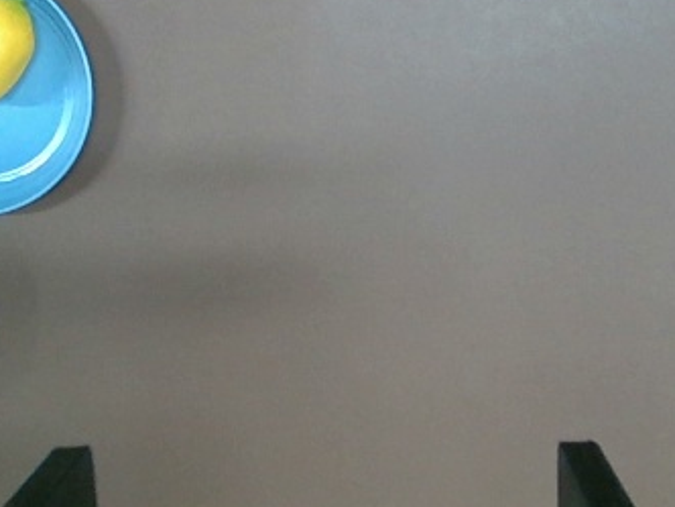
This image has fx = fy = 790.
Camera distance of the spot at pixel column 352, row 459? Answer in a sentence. The camera is 69.8 cm from the spot at pixel column 352, row 459.
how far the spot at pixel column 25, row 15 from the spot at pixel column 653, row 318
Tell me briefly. Somewhere around 55.4 cm.
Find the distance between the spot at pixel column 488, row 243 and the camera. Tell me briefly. About 64.8 cm.
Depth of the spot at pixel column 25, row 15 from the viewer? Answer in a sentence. That's 57.9 cm.
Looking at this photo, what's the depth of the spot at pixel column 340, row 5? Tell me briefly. 60.8 cm.
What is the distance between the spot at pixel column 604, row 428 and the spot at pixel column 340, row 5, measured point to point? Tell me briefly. ~42.1 cm
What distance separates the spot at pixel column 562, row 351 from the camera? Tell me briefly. Maybe 66.7 cm.
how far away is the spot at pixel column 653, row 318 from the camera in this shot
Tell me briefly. Looks like 65.7 cm.
